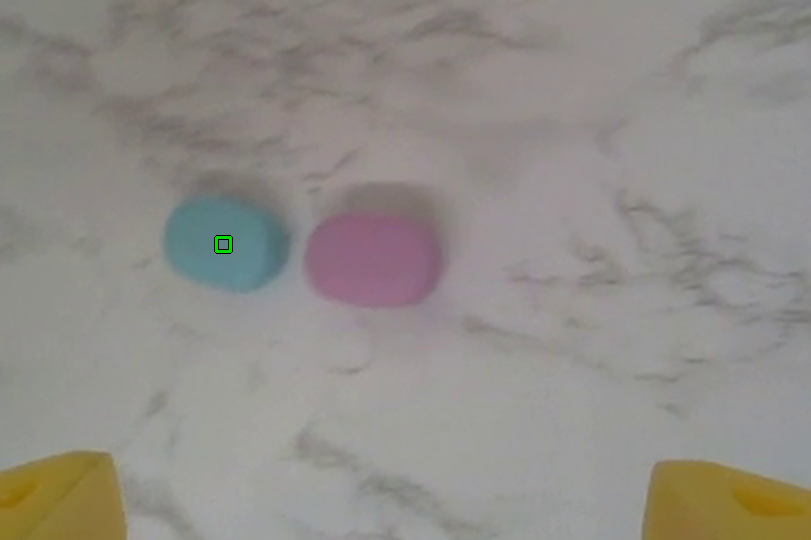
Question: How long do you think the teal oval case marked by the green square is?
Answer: ~6.1 centimeters

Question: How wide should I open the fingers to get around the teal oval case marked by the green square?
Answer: ~4.4 centimeters

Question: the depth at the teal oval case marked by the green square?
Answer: ~41.0 centimeters

